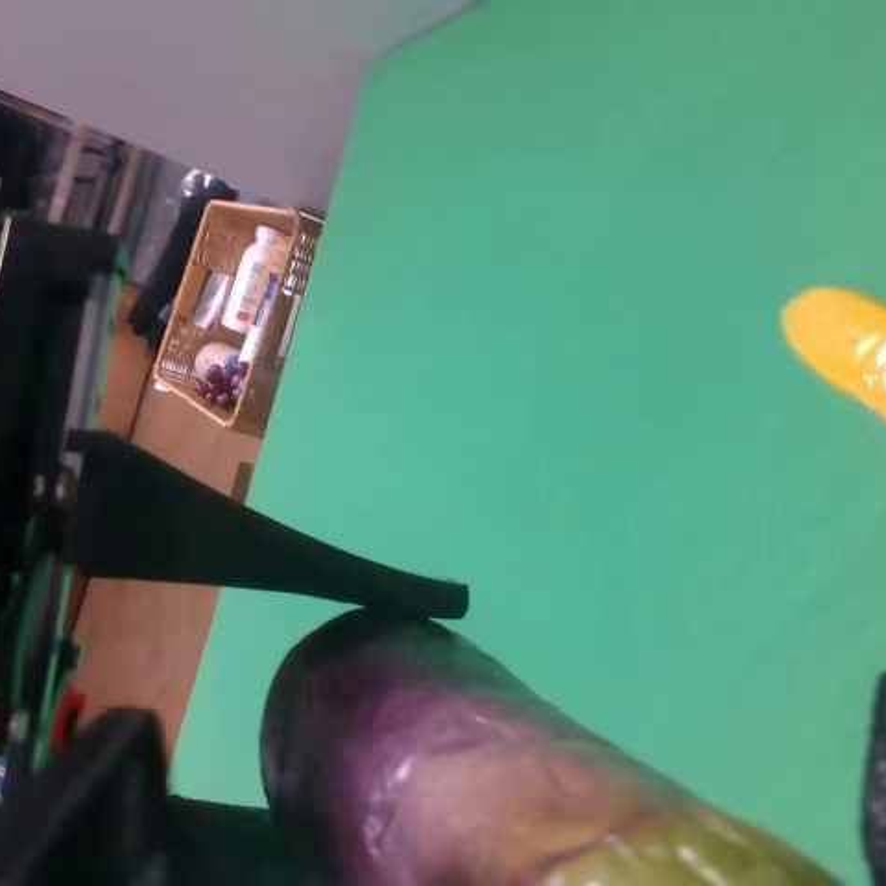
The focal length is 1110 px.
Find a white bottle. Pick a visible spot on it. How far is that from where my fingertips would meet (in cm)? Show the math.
Where the fingertips would meet: at (529, 736), depth ≈ 12.0 cm
White bottle: at (251, 281), depth ≈ 112.6 cm
Ahead = object depth - fingertip depth = 112.6 - 12.0 = 100.6 cm
Right of the fingertips ≈ -24.1 cm
Down from the fingertips ≈ -20.2 cm
Distance = √(ahead² + right² + down²) = √(100.6² + (-24.1)² + (-20.2)²) = 105.4 cm
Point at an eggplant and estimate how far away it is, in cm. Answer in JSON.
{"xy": [419, 766], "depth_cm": 13.5}
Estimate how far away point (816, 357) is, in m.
0.378
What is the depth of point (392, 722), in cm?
14.7
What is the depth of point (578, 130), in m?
0.590
